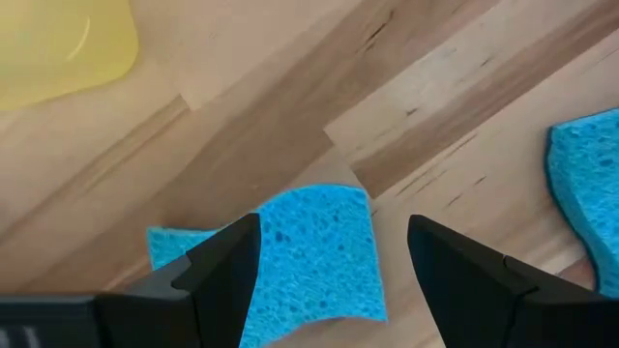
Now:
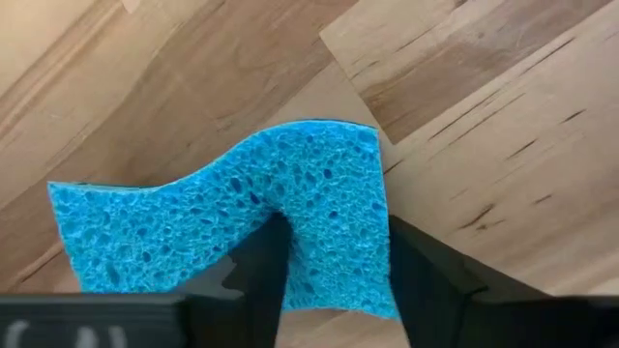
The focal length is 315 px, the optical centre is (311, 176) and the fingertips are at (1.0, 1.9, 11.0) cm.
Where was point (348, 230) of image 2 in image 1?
[351, 257]
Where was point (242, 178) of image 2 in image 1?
[273, 221]
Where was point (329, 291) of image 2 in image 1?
[338, 304]
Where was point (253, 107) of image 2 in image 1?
[278, 175]
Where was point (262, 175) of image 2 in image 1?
[289, 219]
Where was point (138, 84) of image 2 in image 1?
[195, 159]
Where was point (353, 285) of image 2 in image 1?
[356, 298]
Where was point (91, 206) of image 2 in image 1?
[172, 244]
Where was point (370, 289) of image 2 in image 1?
[368, 299]
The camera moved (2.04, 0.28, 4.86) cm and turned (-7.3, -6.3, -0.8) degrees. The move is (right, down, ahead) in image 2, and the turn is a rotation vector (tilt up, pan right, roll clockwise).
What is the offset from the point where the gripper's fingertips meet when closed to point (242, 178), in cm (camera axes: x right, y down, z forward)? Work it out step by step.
Match in image 1: (273, 221)
Lens distortion: small
Corrected for the turn = (273, 221) rotated by (7.3, 6.3, 0.8) degrees = (308, 180)
Disparity in x = 308 - 242 = 66 px
Pixels from centre = 308 - 311 = -3 px
Depth = (focal length × move right - pixels from centre × move ahead) / disparity = (315 × 2.04 - (-3) × 4.86) / 66 = (642.6 - (-14.58)) / 66 = 657.18 / 66 = 10.0 cm
Right of the camera = (x - centre x) × depth / focal length = (242 - 311) × 10.0 / 315 = -2.2 cm
Down from the camera = (y - centre y) × depth / focal length = (178 - 176) × 10.0 / 315 = 0.1 cm
Offset = (right, down, depth) - fingertips = (-2.2, 0.1, 10.0) - (1.0, 1.9, 11.0) = (-3.2, -1.8, -1.0) cm
Would the fingertips close on that exact spot? no
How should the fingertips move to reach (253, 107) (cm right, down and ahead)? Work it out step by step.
Match in image 1: (278, 175)
Lens distortion: small
Corrected for the turn = (278, 175) rotated by (7.3, 6.3, 0.8) degrees = (313, 134)
Disparity in x = 313 - 253 = 60 px
Pixels from centre = 313 - 311 = 2 px
Depth = (focal length × move right - pixels from centre × move ahead) / disparity = (315 × 2.04 - 2 × 4.86) / 60 = (642.6 - 9.72) / 60 = 632.88 / 60 = 10.5 cm
Right of the camera = (x - centre x) × depth / focal length = (253 - 311) × 10.5 / 315 = -1.9 cm
Down from the camera = (y - centre y) × depth / focal length = (107 - 176) × 10.5 / 315 = -2.3 cm
Offset = (right, down, depth) - fingertips = (-1.9, -2.3, 10.5) - (1.0, 1.9, 11.0) = (-2.9, -4.2, -0.5) cm
Would the fingertips close on that exact spot? no
